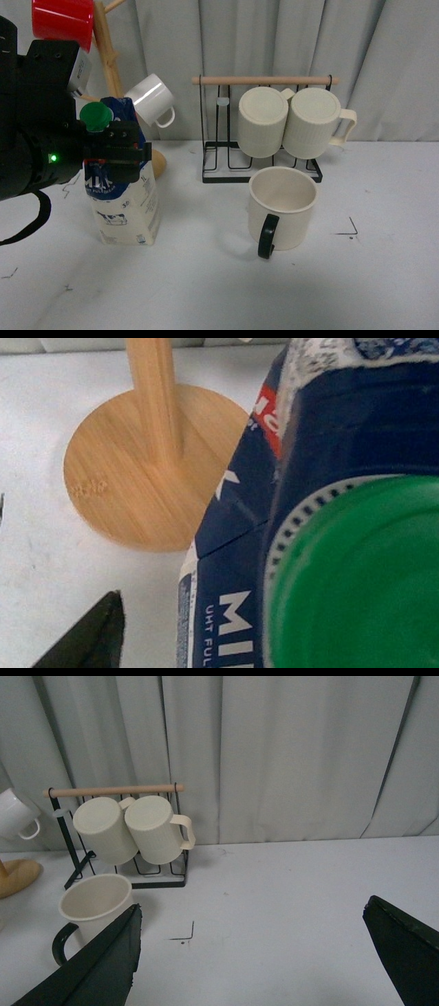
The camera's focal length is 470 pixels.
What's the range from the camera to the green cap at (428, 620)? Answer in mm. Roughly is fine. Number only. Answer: 48
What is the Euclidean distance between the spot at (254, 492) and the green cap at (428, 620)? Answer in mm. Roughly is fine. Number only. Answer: 78
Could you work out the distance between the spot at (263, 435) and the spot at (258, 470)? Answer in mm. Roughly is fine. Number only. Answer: 9
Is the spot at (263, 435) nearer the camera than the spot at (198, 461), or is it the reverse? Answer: spot at (263, 435)
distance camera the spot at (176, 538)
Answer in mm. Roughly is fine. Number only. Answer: 266
